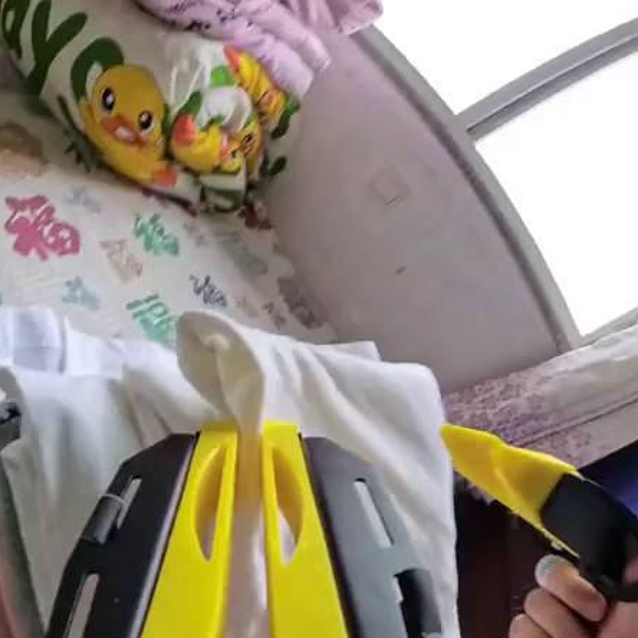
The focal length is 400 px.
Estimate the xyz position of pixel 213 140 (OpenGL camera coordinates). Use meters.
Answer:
(-0.175, 0.326, -0.684)

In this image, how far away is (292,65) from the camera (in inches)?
28.89

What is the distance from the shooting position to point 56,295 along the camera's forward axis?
0.432 metres

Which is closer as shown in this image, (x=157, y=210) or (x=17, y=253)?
(x=17, y=253)

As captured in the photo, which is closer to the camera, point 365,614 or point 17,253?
point 365,614

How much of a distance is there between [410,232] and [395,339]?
27.7cm

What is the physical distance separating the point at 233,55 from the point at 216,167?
218 mm

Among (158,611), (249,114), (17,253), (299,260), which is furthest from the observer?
(299,260)

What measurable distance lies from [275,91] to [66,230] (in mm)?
486

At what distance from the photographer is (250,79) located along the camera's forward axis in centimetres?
66.7

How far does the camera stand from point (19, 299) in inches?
14.96

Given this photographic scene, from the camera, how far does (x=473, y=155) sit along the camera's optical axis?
0.904 metres

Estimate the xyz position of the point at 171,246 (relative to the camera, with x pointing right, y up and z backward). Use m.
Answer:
(-0.262, 0.140, -0.708)

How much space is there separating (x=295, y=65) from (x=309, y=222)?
42.0 centimetres

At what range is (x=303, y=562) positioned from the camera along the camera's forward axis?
2.70 inches

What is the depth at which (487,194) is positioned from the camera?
90.3cm

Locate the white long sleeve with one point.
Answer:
(361, 403)

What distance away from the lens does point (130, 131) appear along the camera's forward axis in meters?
0.560
